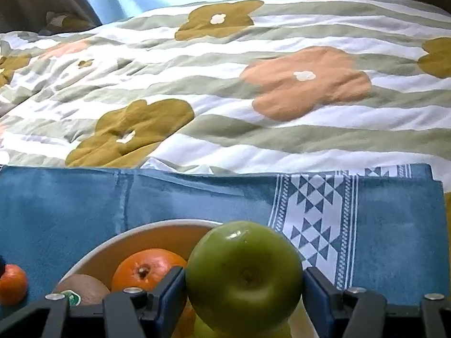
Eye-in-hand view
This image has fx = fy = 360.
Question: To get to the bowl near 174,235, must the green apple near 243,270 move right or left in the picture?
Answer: Left

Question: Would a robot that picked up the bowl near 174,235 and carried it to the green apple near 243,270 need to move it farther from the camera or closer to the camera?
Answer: Closer

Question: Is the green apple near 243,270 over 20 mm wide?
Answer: Yes

